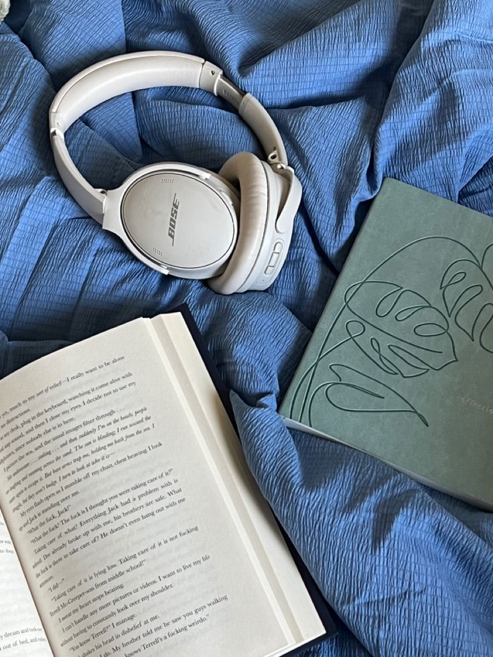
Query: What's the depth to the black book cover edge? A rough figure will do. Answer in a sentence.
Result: The depth of the black book cover edge is 656 mm.
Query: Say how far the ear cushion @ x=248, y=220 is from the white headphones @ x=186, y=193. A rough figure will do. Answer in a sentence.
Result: Measured point to point, the ear cushion @ x=248, y=220 and the white headphones @ x=186, y=193 are 41 mm apart.
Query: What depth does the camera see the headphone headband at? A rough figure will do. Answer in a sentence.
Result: Measured from the camera, the headphone headband is 755 mm away.
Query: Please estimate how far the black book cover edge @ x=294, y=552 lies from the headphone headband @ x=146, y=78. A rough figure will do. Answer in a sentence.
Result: In the real scene, the black book cover edge @ x=294, y=552 and the headphone headband @ x=146, y=78 are separated by 332 mm, point to point.
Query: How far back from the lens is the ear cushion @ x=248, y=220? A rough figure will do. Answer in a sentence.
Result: Relative to the camera, the ear cushion @ x=248, y=220 sits at a depth of 684 mm.
